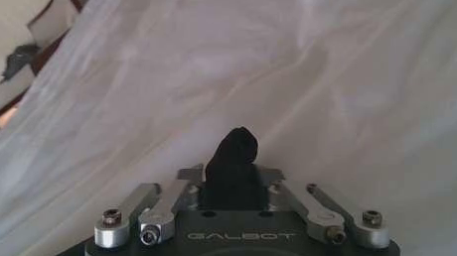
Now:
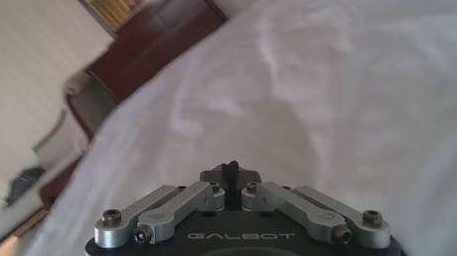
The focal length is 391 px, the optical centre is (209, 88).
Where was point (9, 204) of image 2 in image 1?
[6, 79]
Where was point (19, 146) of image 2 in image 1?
[13, 23]
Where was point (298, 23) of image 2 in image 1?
out of view
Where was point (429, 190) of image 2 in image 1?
[420, 26]
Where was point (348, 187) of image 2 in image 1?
[330, 32]
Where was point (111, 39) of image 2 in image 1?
out of view
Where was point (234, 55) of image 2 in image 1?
out of view
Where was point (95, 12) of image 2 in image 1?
out of view
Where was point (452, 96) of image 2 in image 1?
out of view
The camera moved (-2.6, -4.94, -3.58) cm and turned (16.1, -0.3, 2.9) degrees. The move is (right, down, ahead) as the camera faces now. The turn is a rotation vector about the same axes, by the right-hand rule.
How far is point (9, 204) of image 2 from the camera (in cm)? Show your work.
Same point in image 1: (6, 79)
Lens distortion: small
With the camera's turn undone = (6, 79) rotated by (-16.1, 0.3, -2.9) degrees = (4, 202)
Parallax in x = 4 − 9 = -5 px, too small to triangulate
Depth by eye ≈ 369.9 cm
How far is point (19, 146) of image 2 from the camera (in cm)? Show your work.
Same point in image 1: (13, 23)
Lens distortion: small
With the camera's turn undone = (13, 23) rotated by (-16.1, 0.3, -2.9) degrees = (16, 144)
Parallax in x = 16 − 19 = -3 px, too small to triangulate
Depth by eye ≈ 389.7 cm
